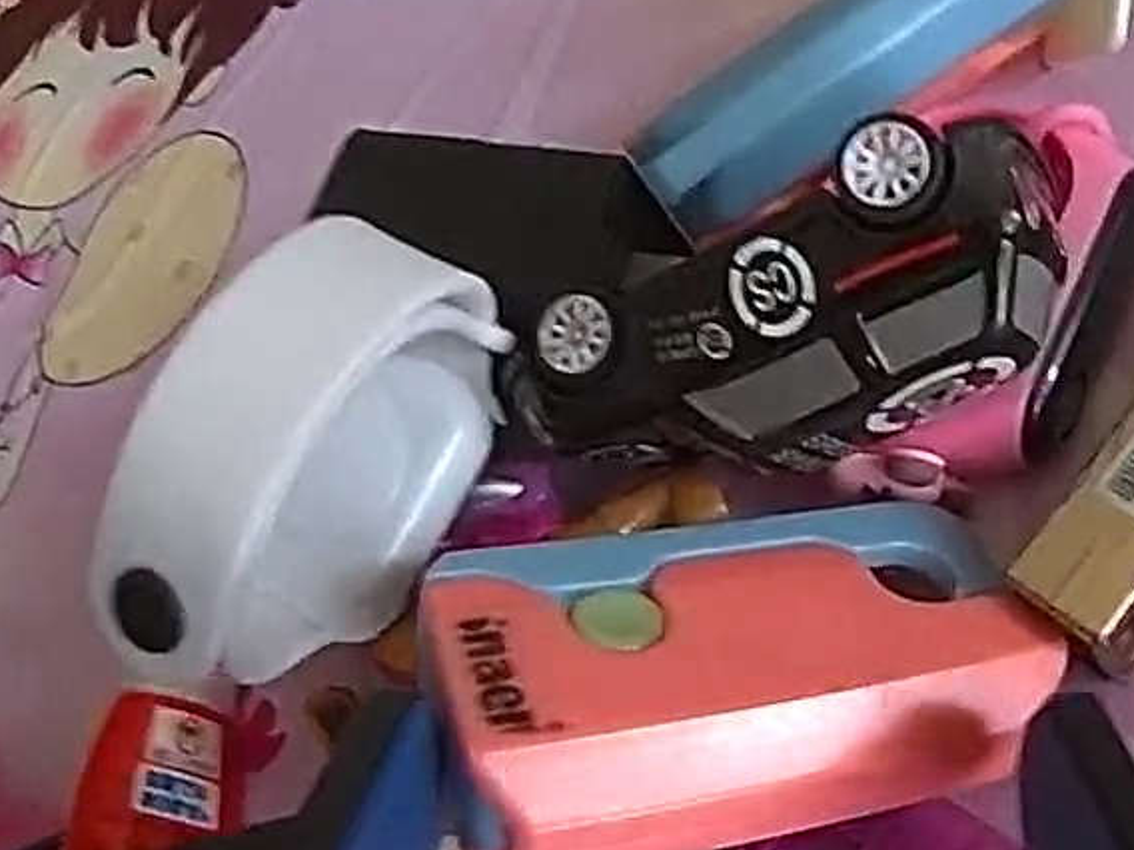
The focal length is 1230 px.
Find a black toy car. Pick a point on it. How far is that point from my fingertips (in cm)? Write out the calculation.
Where the fingertips would meet: pixel (729, 732), depth ≈ 12.9 cm
Black toy car: pixel (901, 276), depth ≈ 13.2 cm
Ahead = object depth - fingertip depth = 13.2 - 12.9 = 0.3 cm
Right of the fingertips ≈ 1.9 cm
Down from the fingertips ≈ -4.9 cm
Distance = √(ahead² + right² + down²) = √(0.3² + 1.9² + (-4.9)²) = 5.3 cm
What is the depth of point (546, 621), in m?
0.123
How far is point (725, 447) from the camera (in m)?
0.148
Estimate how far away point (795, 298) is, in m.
0.136
